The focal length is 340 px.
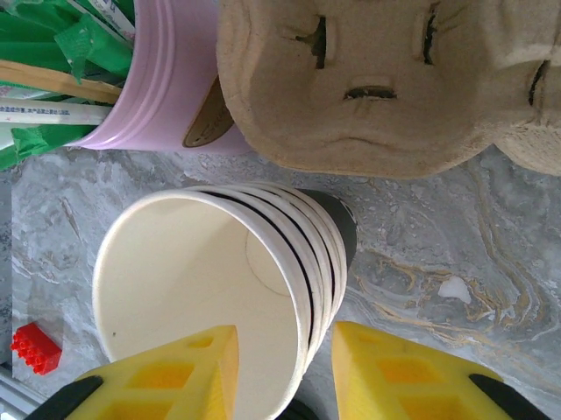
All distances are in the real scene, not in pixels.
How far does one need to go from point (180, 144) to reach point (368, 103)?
0.400 ft

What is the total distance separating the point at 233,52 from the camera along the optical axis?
4.97 inches

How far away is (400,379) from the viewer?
7.2 centimetres

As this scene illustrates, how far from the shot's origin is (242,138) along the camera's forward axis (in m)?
0.26

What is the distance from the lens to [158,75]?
152 millimetres

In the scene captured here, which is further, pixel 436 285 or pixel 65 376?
pixel 65 376

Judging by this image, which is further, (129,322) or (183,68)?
(183,68)

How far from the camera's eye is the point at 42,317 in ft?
1.46

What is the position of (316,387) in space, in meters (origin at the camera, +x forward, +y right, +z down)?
(0.298, 0.030, 0.155)

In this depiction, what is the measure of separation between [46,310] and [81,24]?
0.46m

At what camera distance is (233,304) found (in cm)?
19.4

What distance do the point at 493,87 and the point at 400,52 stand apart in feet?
0.17

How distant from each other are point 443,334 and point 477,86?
20.2 centimetres

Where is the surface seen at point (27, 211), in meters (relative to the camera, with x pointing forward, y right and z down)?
(0.432, -0.324, 0.001)

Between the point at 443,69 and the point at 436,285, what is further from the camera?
the point at 436,285

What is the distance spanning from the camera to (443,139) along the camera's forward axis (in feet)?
0.37

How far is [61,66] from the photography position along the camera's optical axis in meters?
0.12
